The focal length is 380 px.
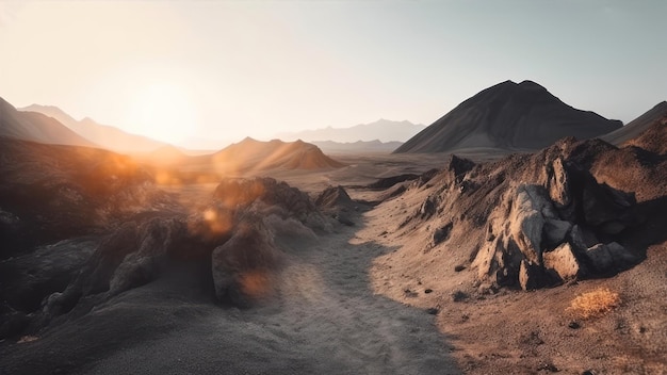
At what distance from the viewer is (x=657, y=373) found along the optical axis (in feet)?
25.0

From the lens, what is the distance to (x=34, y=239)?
25297mm

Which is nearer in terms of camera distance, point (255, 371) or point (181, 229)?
point (255, 371)

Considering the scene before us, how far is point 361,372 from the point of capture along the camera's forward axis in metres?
9.99

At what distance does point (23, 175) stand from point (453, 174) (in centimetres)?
3353

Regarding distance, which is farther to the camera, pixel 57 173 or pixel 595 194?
pixel 57 173

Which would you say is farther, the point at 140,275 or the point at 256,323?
the point at 140,275

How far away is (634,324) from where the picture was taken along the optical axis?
29.7ft

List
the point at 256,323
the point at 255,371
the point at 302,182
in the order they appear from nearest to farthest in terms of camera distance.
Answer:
the point at 255,371
the point at 256,323
the point at 302,182

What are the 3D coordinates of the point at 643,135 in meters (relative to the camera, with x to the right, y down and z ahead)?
(13.60, -2.27, 16.89)

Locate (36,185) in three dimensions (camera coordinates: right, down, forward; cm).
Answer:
(-2299, -12, 2978)

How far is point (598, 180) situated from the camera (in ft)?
51.1

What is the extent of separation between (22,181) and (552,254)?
117 ft

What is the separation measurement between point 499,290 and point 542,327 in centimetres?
299

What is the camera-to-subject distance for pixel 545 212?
46.5ft

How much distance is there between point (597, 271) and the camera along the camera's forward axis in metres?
11.6

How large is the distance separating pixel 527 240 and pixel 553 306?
288 centimetres

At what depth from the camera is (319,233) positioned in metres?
27.2

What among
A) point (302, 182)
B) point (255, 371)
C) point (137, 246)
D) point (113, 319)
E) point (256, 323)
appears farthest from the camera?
point (302, 182)

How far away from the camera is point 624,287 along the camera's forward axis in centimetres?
1036

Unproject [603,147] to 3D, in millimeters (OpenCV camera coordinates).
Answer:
(11823, -1749, 16828)

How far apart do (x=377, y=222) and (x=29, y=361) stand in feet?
83.5

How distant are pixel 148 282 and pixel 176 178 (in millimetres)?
63521
